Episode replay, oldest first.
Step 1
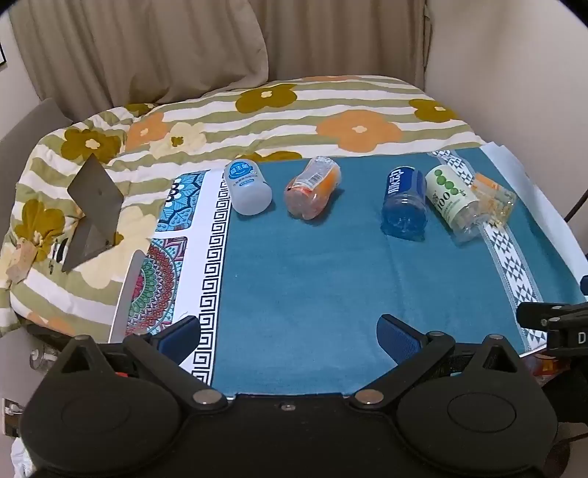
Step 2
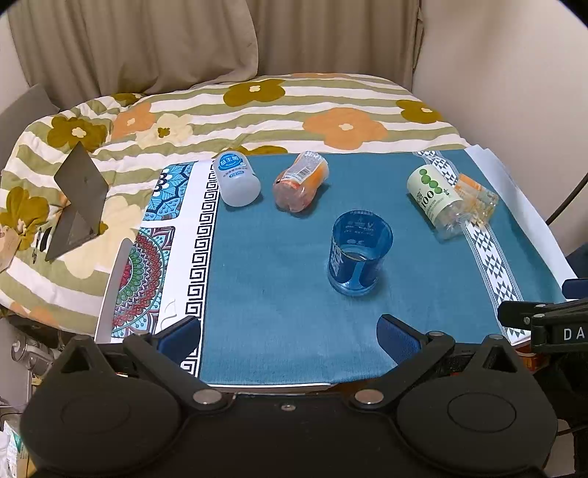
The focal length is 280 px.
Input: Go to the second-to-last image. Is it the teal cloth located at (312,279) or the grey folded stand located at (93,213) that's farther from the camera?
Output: The grey folded stand is the more distant one.
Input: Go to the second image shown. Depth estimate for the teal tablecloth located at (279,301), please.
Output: Roughly 33.3 centimeters from the viewpoint.
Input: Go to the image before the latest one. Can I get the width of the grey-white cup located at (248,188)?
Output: Approximately 5.5 centimeters.
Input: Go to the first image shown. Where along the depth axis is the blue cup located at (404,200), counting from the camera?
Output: 32.3 centimeters from the camera.
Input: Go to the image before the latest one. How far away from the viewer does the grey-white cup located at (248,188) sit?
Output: Depth: 37.5 centimeters.
